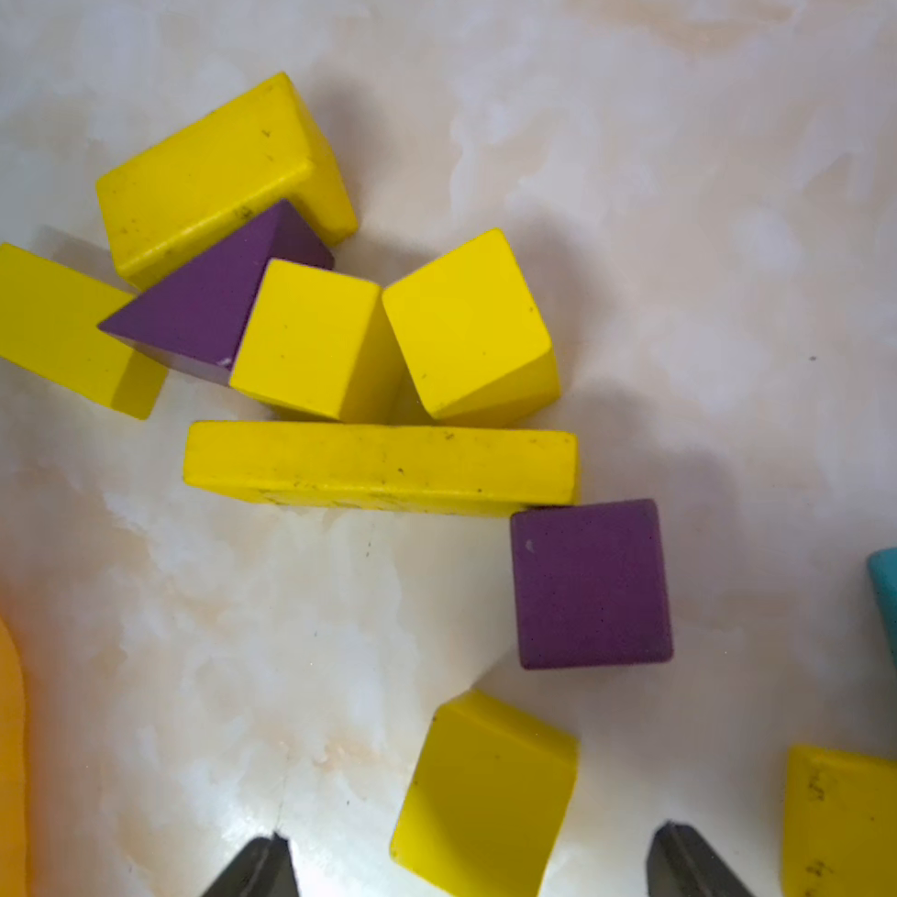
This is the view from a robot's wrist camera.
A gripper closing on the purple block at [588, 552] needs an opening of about three centimetres.
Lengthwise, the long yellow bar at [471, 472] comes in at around nine centimetres.
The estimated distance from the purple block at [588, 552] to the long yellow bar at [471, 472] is three centimetres.
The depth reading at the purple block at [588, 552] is twelve centimetres.
